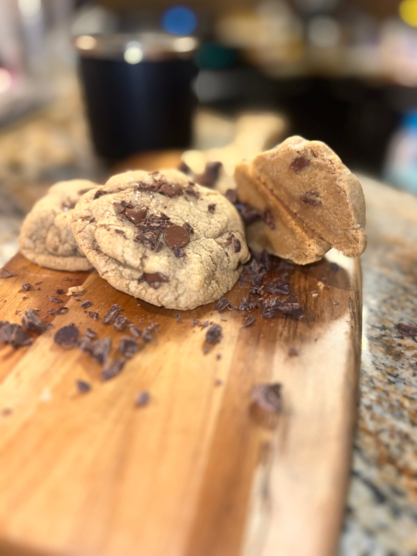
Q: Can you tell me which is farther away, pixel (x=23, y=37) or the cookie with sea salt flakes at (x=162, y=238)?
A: Pixel (x=23, y=37) is the more distant one.
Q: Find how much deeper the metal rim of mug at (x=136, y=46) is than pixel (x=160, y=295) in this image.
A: By about 0.129 m.
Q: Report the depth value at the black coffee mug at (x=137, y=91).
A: About 0.432 m from the camera.
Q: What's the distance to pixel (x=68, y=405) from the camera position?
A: I'd estimate 0.261 m.
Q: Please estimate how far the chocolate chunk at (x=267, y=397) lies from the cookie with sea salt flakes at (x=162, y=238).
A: ~0.094 m
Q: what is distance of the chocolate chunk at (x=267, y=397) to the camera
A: The chocolate chunk at (x=267, y=397) sits about 0.260 m away.
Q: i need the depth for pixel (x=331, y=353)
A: That's 0.279 m.
